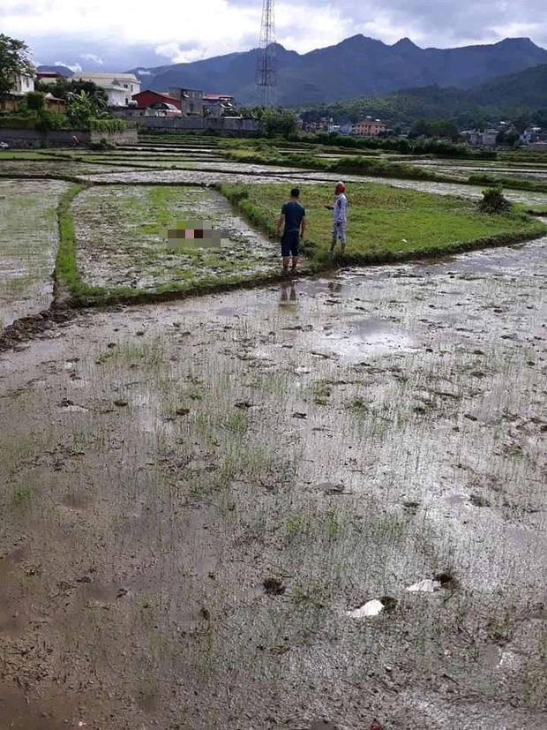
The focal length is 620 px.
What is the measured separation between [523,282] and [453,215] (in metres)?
8.17

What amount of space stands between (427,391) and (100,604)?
14.4ft

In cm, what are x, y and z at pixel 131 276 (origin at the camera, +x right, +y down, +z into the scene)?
(-262, -163, 1138)

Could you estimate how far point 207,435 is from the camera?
18.8ft

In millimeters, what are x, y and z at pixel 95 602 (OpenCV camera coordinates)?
(-1072, 1431, 3725)

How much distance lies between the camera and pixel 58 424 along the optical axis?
589 centimetres

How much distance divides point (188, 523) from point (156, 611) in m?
0.87

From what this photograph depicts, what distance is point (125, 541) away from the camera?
14.0 ft

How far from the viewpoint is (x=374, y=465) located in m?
5.33

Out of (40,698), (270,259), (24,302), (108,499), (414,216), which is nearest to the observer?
(40,698)

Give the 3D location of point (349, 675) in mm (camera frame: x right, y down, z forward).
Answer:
(404, 1642, 3266)

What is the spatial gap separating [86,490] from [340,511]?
1984mm

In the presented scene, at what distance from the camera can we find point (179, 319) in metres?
9.29

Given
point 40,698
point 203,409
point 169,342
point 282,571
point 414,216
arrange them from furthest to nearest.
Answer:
point 414,216
point 169,342
point 203,409
point 282,571
point 40,698

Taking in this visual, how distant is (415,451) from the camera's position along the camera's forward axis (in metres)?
5.57

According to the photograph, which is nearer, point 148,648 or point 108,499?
point 148,648

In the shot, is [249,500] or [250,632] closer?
[250,632]

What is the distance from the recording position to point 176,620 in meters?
3.60

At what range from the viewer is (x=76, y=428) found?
581 centimetres

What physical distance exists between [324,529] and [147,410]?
252 cm

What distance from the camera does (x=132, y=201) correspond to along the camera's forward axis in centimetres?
2089

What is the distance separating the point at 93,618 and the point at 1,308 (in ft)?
23.1

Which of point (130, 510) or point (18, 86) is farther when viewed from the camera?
point (18, 86)
